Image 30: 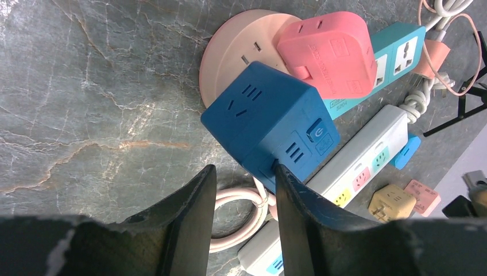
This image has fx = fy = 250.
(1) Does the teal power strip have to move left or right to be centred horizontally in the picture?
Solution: Left.
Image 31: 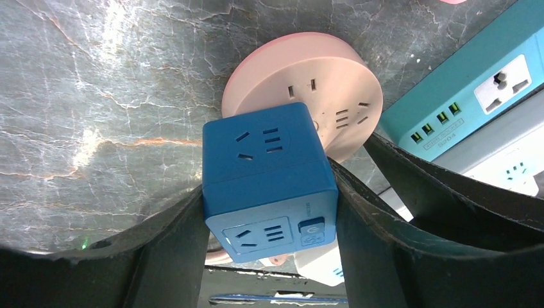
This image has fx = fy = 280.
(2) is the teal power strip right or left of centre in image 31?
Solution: Right.
